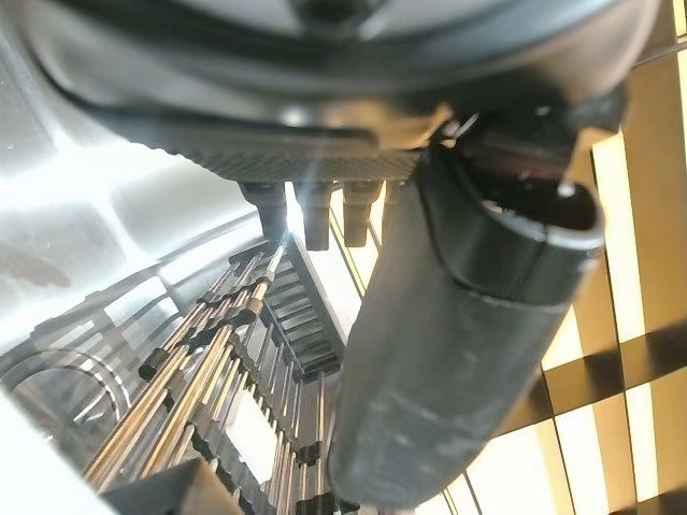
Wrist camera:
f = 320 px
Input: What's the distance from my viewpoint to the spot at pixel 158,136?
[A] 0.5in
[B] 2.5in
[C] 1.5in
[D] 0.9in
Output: B
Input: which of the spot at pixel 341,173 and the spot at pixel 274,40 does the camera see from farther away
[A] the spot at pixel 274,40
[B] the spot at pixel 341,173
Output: B
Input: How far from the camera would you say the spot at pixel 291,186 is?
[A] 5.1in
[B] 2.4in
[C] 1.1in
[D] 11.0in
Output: A
